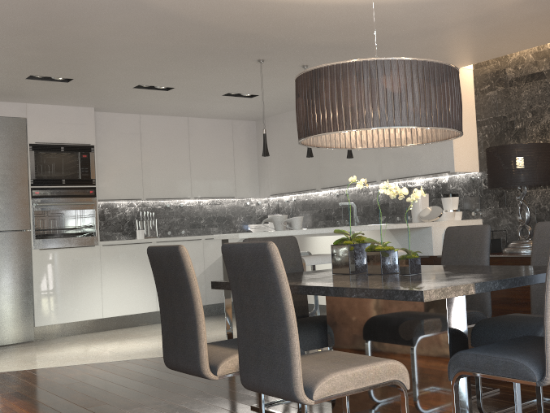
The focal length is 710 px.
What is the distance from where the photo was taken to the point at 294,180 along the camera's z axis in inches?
358

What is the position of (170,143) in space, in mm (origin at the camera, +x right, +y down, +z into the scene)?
(-1264, -780, 9209)

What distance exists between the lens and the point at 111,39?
564cm

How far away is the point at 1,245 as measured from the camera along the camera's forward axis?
794cm

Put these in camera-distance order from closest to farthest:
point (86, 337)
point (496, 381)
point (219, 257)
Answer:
point (496, 381), point (86, 337), point (219, 257)

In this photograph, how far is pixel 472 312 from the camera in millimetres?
3891

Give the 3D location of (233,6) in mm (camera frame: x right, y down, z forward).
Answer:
(-265, -1327, 4846)

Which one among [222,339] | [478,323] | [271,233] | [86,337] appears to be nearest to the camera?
[478,323]

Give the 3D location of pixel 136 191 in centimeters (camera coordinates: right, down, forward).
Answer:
(-161, -18, 896)

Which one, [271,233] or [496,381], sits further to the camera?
[271,233]

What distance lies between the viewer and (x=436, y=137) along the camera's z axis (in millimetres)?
3511

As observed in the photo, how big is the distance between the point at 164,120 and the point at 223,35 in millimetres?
3760

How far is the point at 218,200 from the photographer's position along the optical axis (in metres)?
9.89

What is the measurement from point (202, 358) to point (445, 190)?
4735 millimetres

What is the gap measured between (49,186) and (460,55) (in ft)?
15.1

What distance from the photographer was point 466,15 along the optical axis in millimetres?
5081

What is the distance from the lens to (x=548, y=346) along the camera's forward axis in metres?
2.37

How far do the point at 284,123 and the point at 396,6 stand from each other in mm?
4445

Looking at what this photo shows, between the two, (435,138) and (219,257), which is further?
(219,257)

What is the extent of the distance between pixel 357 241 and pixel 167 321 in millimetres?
989

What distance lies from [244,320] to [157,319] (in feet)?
20.5

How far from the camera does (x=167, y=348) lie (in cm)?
332

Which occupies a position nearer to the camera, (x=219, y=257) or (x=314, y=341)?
(x=314, y=341)
